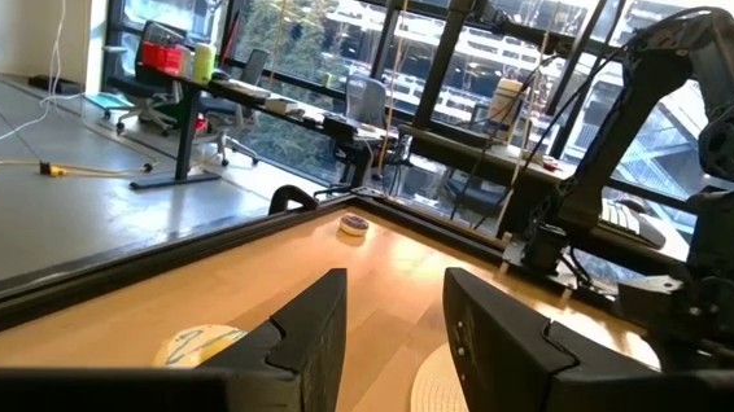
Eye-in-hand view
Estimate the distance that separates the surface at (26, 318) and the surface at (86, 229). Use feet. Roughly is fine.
7
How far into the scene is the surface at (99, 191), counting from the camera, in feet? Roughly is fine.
9
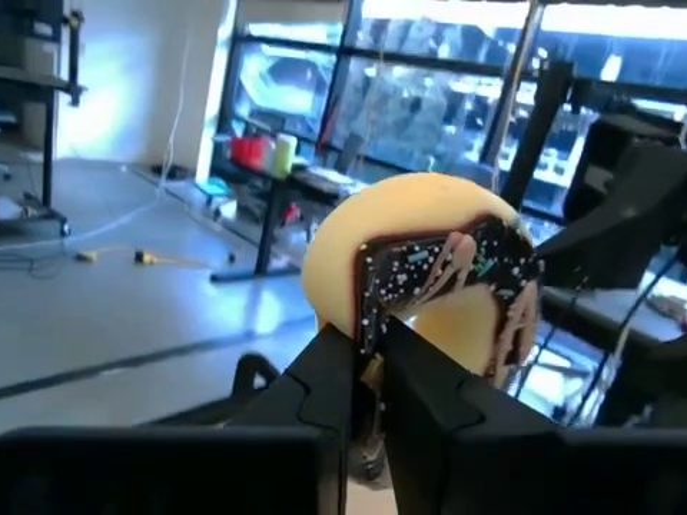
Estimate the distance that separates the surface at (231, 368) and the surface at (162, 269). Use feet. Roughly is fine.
4
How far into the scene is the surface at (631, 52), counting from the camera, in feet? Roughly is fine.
10
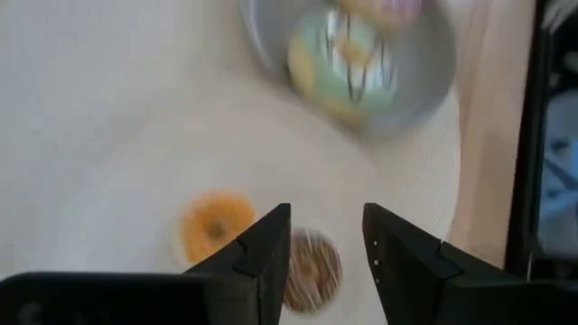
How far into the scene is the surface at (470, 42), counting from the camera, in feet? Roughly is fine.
1
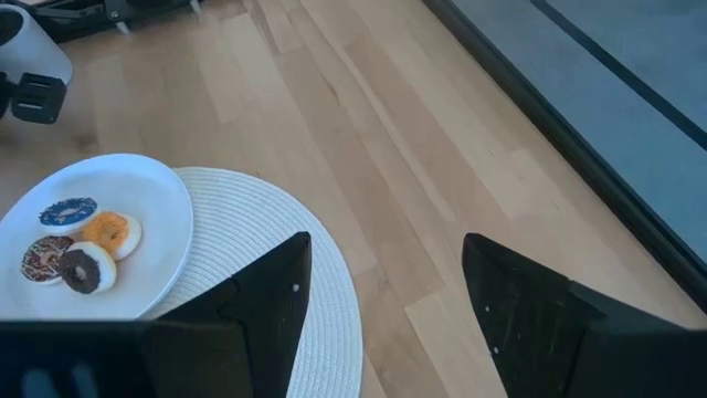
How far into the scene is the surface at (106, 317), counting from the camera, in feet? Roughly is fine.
1
